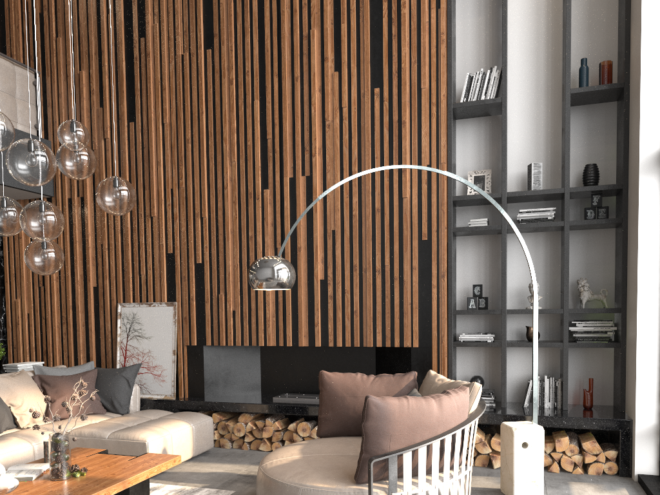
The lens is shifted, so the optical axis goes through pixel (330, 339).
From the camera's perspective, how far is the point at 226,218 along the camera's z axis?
558 cm

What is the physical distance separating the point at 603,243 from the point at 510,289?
876 mm

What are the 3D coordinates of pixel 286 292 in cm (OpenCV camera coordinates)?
(-42, -45, 543)

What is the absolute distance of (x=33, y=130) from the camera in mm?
6111

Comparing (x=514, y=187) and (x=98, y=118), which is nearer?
(x=514, y=187)

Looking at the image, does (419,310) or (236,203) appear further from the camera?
(236,203)

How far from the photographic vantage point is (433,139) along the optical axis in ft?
16.2

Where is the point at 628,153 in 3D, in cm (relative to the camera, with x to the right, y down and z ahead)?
(244, -152, 461)

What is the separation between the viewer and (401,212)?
5.07 meters

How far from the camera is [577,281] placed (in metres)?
4.98

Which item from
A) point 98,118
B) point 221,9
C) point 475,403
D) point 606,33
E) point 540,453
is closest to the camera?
point 475,403

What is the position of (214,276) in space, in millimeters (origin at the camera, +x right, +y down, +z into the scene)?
(-1165, -629, 5680)

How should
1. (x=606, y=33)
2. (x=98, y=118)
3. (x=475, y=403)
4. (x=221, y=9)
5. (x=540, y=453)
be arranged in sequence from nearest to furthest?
(x=475, y=403) → (x=540, y=453) → (x=606, y=33) → (x=221, y=9) → (x=98, y=118)

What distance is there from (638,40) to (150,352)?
16.7ft

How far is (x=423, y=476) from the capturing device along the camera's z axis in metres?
3.10

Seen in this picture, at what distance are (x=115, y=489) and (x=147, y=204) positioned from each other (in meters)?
3.51

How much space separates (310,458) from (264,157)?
3.18 meters

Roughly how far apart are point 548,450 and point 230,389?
124 inches

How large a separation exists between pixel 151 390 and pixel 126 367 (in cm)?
39

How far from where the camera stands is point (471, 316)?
17.7 ft

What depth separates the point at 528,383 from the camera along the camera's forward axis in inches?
198

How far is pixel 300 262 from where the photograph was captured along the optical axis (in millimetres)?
5361

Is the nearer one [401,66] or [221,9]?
[401,66]
